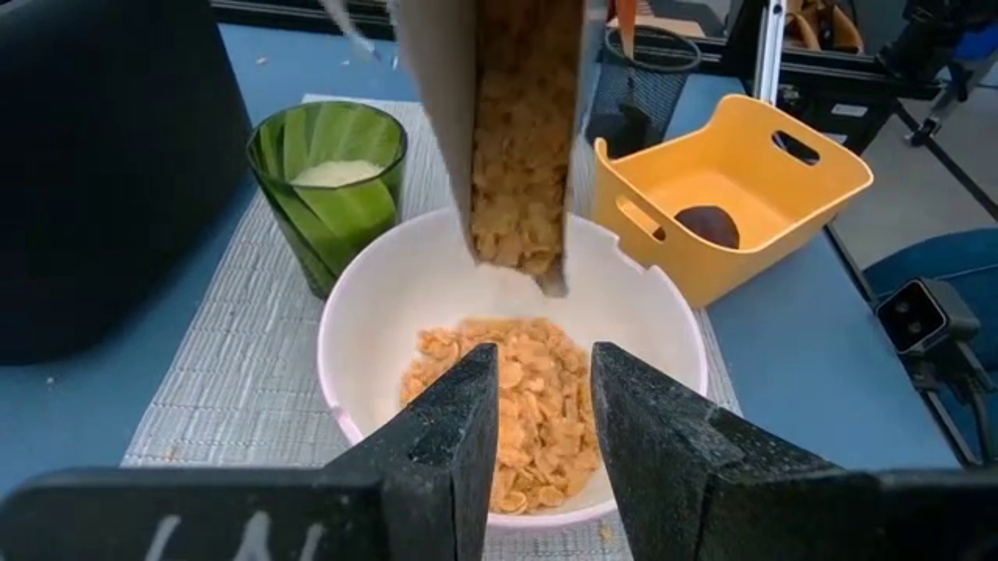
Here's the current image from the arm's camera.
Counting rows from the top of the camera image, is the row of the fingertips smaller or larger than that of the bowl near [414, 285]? Larger
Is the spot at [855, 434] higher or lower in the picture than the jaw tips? Lower
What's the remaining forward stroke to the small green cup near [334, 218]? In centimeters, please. About 17.7 cm
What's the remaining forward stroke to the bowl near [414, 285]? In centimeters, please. About 18.2 cm
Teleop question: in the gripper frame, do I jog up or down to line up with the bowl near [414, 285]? Down
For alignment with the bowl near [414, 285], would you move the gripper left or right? Left
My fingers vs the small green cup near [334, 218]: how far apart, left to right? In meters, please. Left by 0.104 m
